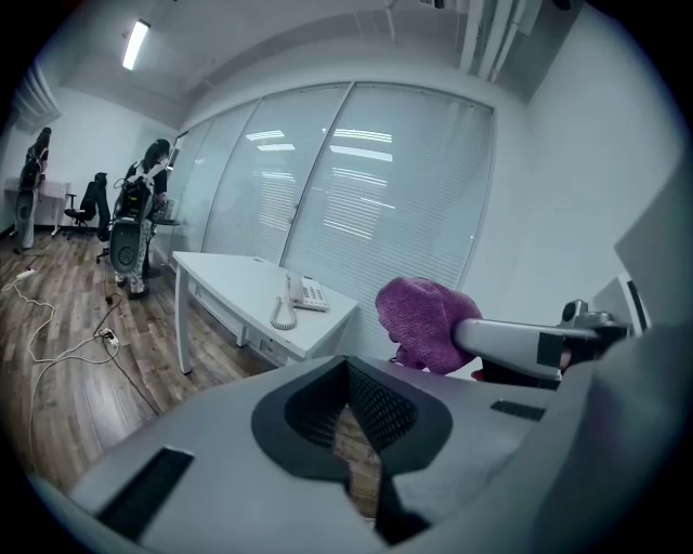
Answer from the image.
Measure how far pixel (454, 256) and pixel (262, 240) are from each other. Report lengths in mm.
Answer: Close to 1276 mm.
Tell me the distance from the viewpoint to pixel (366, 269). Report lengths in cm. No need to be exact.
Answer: Somewhere near 94 cm.
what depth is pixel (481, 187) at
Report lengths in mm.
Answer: I'd say 721 mm.
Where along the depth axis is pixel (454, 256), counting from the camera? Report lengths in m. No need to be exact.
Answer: Pixel (454, 256) sits about 0.80 m away.
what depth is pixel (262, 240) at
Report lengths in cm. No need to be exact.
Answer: Approximately 114 cm.
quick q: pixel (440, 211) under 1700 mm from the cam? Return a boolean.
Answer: True
